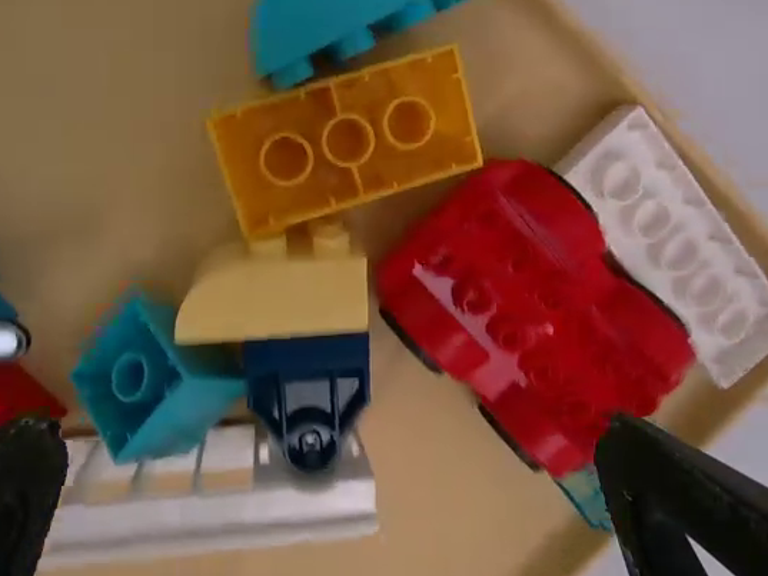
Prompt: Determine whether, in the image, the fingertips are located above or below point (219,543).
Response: above

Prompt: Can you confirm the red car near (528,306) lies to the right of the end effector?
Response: yes

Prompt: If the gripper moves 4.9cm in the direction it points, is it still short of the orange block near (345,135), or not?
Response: yes

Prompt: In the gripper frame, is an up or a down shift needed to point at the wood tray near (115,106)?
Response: up

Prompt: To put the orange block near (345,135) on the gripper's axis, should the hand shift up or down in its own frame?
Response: up

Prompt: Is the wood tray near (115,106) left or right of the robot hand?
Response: left

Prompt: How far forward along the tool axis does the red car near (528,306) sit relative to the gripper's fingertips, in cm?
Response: about 6.3cm

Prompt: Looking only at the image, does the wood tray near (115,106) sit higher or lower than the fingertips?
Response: higher

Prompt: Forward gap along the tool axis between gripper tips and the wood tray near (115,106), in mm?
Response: about 87mm

